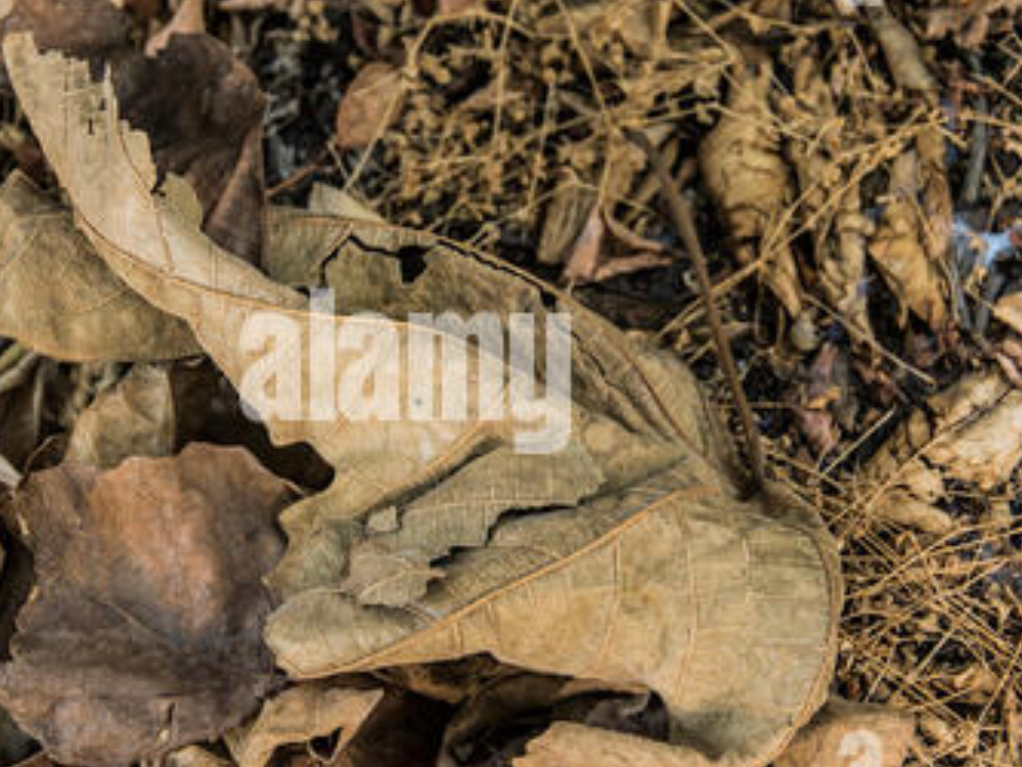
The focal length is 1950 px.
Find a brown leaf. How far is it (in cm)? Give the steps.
Location: (526, 553)
Endpoints: (4, 50), (802, 719)
Size in pixels = √((802 - 4)² + (719 - 50)²) = 1041 px
Physical size ≈ 17.6 cm
Depth = focal length · physical size / size in pixels = 1950 · 17.6 / 1041 = 33.0 cm
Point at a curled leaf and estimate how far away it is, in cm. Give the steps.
Location: (142, 605)
Endpoints: (72, 762), (213, 449)
Size in pixels = √((213 - 72)² + (762 - 449)²) = 343 px
Physical size ≈ 6.1 cm
Depth = focal length · physical size / size in pixels = 1950 · 6.1 / 343 = 34.7 cm
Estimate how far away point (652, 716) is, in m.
0.339
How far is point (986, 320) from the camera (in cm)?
37.0
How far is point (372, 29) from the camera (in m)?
0.398
